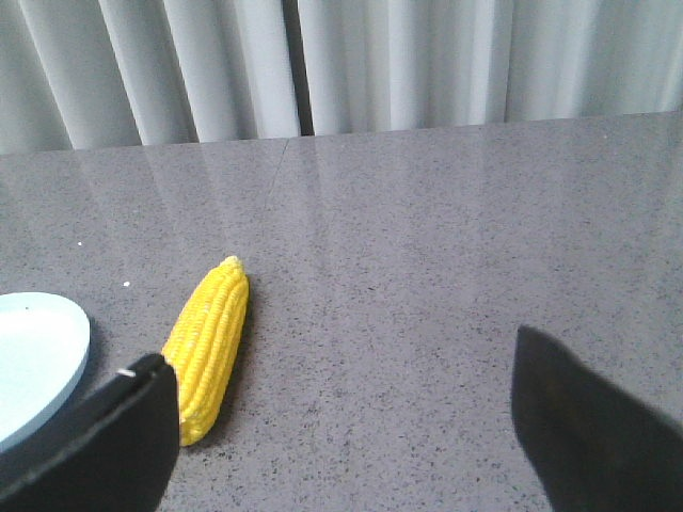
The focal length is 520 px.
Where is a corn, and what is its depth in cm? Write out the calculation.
Location: (200, 349)
Endpoints: (168, 339), (234, 358)
Apparent size = sqrt((234 - 168)^2 + (358 - 339)^2) = 69 px
Real size ≈ 4.7 cm
Distance from the camera = focal length * real size / apparent size = 520 * 4.7 / 69 = 35.4 cm
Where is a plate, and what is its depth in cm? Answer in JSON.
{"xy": [44, 325], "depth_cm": 44.8}
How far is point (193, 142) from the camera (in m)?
0.824
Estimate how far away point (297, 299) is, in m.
0.460
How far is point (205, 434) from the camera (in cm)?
35.2
